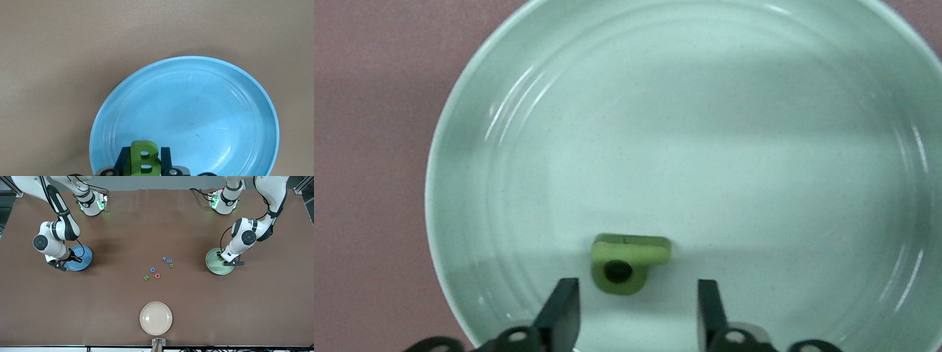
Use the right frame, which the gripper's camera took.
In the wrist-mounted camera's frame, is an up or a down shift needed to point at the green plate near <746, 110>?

up

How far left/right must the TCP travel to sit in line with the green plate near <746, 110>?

4 cm right

